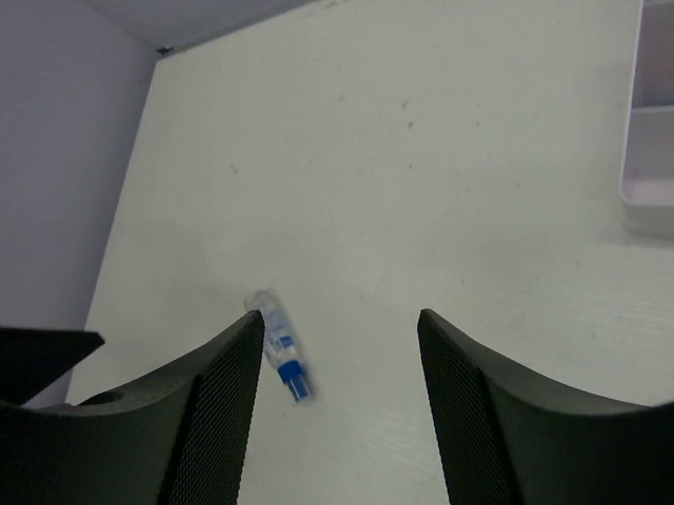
Operator: How far away from the viewer does the spot at (x=99, y=381) sit, in cm? Answer in a sentence.
Robot: The spot at (x=99, y=381) sits about 64.0 centimetres away.
Operator: depth from camera for the white containers near (x=648, y=126)
Give it in cm. Answer in a sentence.
Robot: The white containers near (x=648, y=126) sit about 23.2 centimetres away.
Operator: Can you estimate how far the spot at (x=46, y=236) is from the white containers near (x=648, y=126), in cm? Tell me briefly.
Robot: Roughly 81.3 centimetres.
Operator: How far does the camera sit from the spot at (x=611, y=275), in cm? Tell me briefly.
Robot: Close to 29.7 centimetres.
Operator: Has the spot at (x=448, y=169) got more than 80 centimetres of space between it and the camera? Write 1 for yes and 0 for no.
Robot: 0
Operator: Which of the spot at (x=46, y=236) and the spot at (x=530, y=415) is the camera farther from? Answer in a sentence.
Robot: The spot at (x=46, y=236) lies farther out.
Operator: Distance from the spot at (x=448, y=169) to the spot at (x=530, y=415), in cm? Tell me briefly.
Robot: About 35.1 centimetres.
Operator: What is the distance between the camera and the spot at (x=22, y=46), in cm? Tell me briefly.
Robot: 64.6 centimetres or so.
